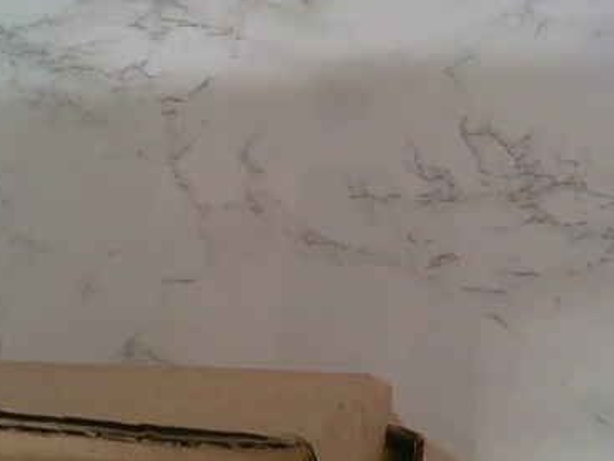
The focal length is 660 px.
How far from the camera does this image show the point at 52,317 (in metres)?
0.319

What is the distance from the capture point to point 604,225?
9.94 inches

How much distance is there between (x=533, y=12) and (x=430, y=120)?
2.62 inches

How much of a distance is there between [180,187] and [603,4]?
0.207 meters

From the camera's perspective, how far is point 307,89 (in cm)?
31.1

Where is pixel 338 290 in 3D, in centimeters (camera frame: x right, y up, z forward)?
(1.4, -2.6, 27.9)

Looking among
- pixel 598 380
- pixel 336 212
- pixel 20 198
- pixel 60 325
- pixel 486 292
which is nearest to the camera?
pixel 598 380

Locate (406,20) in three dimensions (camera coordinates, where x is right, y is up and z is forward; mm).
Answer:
(47, 97, 305)

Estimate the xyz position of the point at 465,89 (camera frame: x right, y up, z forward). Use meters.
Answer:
(0.070, 0.062, 0.287)

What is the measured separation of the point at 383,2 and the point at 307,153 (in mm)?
82

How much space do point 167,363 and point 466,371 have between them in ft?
0.431

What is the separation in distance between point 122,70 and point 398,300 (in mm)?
190

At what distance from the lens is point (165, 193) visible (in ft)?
1.044

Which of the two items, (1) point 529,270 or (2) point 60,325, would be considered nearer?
(1) point 529,270

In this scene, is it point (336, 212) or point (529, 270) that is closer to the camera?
point (529, 270)

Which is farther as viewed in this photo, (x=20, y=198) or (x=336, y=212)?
(x=20, y=198)

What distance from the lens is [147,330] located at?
301mm

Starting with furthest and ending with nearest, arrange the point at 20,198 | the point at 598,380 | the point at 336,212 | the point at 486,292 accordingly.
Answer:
1. the point at 20,198
2. the point at 336,212
3. the point at 486,292
4. the point at 598,380

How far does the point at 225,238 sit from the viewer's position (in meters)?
0.302

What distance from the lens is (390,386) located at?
26.0 centimetres

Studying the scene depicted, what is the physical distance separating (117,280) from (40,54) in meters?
0.142

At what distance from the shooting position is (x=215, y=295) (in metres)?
0.295

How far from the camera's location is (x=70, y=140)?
13.57 inches
